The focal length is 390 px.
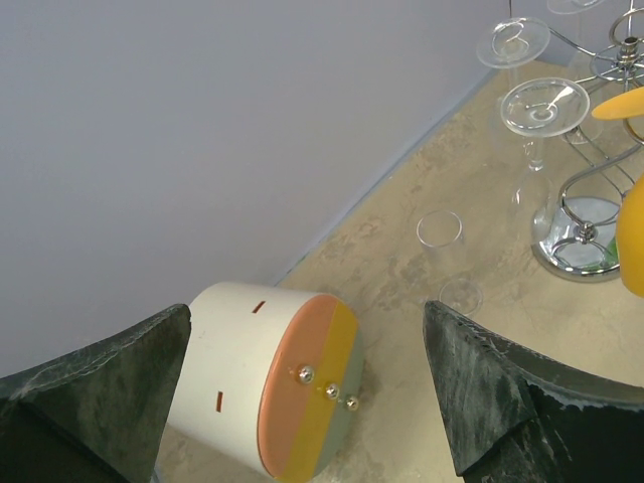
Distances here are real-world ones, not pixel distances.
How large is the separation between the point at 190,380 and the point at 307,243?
40.9 cm

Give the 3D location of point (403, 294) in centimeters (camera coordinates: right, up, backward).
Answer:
(13.2, -8.6, -68.0)

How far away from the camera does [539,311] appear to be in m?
0.580

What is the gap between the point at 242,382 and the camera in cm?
42.2

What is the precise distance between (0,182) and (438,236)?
0.528m

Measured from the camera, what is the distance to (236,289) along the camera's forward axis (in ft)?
1.740

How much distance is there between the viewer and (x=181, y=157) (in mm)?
571

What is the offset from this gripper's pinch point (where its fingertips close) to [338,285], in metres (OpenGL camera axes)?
(0.030, -0.051, -0.592)

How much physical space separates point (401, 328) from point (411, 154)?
0.388 meters

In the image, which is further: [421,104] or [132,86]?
[421,104]

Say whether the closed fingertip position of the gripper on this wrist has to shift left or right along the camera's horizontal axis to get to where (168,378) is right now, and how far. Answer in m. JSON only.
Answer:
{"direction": "left", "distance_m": 0.044}

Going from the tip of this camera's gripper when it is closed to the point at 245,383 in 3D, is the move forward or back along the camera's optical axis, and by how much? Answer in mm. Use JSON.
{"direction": "forward", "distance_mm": 271}

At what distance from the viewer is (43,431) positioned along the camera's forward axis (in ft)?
0.234

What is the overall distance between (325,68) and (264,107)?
125mm

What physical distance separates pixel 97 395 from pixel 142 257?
574mm

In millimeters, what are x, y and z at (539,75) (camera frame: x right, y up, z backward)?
(449, 356, -817)

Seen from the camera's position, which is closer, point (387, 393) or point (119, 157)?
point (119, 157)

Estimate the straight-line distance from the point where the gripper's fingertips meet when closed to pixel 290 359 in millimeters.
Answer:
304

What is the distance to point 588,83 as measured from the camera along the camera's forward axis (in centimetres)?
37.6

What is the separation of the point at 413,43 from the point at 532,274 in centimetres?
46.7

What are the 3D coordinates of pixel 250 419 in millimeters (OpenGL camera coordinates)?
(-80, -182, -407)

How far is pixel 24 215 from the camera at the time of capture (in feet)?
1.595

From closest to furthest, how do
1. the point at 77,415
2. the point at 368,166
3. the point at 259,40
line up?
the point at 77,415
the point at 259,40
the point at 368,166

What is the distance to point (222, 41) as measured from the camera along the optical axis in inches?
20.74

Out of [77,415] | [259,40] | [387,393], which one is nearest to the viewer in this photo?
[77,415]

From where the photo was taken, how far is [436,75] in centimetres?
80.7

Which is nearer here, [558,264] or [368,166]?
[558,264]
